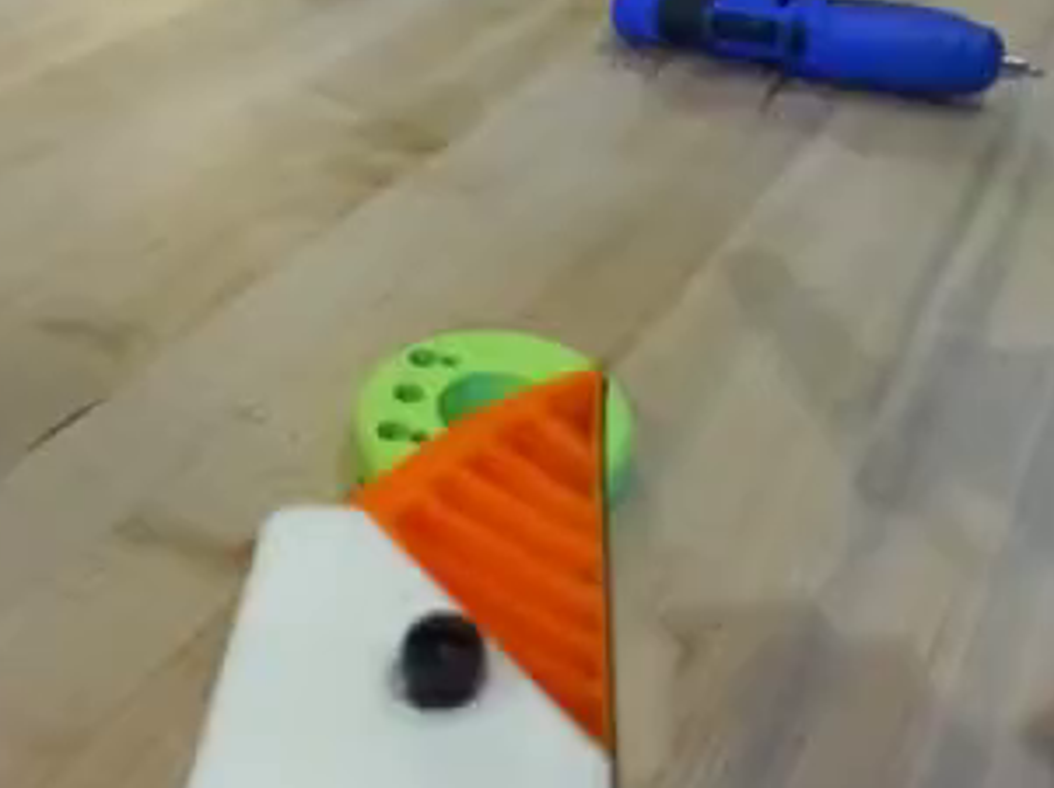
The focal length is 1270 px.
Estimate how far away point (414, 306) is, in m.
0.48
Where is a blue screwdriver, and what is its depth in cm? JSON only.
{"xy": [870, 43], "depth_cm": 65.3}
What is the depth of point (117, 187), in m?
0.52
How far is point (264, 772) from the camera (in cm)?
14.0
